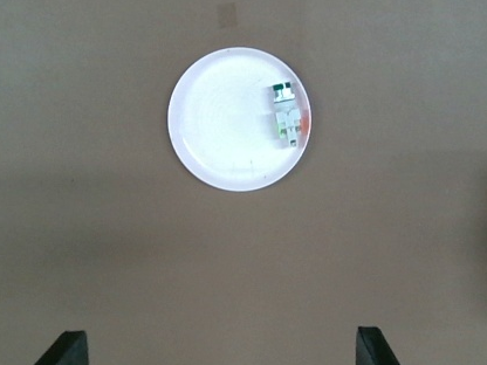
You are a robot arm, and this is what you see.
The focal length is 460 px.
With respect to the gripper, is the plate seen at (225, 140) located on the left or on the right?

left

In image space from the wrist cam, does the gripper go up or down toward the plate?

up

